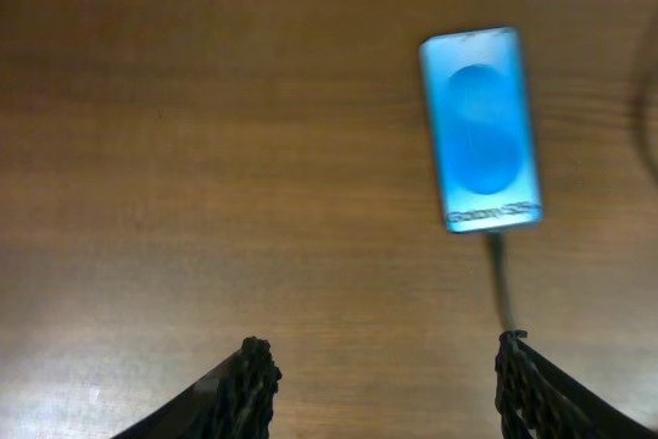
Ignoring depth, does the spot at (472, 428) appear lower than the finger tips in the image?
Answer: yes
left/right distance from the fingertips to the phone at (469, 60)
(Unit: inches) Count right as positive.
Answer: 2.5
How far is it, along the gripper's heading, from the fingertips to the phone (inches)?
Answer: 10.5
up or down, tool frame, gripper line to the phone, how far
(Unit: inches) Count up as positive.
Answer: 1.9
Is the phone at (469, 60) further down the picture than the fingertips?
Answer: no
